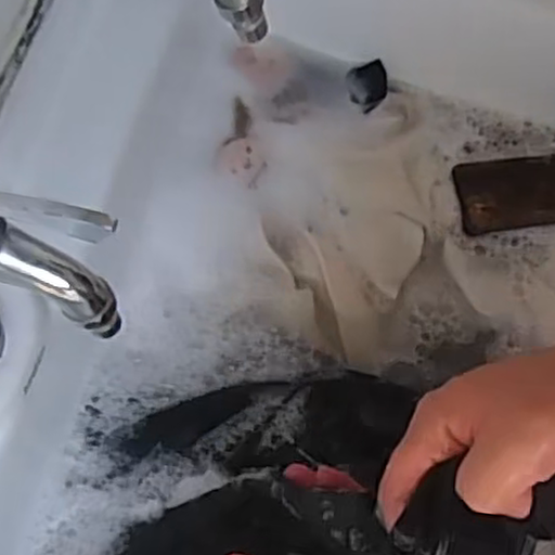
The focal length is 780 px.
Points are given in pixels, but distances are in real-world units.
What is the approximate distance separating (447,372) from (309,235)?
152 millimetres

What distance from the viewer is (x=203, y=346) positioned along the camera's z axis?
590 mm

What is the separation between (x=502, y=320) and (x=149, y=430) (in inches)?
11.22

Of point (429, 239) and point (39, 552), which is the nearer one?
point (39, 552)

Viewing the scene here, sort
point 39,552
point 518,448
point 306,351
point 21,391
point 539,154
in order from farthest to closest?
point 539,154, point 306,351, point 39,552, point 21,391, point 518,448

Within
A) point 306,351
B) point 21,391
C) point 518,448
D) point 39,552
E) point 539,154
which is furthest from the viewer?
point 539,154

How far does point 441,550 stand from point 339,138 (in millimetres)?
402

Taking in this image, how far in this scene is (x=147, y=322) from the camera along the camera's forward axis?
0.59m

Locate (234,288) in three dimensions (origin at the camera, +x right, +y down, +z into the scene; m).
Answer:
(-0.033, 0.011, 0.605)

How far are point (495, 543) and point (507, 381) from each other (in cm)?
7.0

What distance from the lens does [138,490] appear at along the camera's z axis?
54.6cm

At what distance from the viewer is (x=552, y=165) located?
653 millimetres

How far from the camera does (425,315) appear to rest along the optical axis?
2.008 feet

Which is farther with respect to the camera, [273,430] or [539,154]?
[539,154]

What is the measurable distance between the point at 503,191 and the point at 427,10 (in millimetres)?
149

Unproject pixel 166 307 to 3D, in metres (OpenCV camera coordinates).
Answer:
(-0.085, 0.024, 0.597)

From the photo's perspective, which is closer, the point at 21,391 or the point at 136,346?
the point at 21,391

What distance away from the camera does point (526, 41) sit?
0.62 metres

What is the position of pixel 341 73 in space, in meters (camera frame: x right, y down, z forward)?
(0.054, -0.168, 0.682)

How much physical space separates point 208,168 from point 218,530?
283 millimetres

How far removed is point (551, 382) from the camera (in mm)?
310

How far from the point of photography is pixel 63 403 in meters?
0.56

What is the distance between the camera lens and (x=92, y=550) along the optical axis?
0.54 m
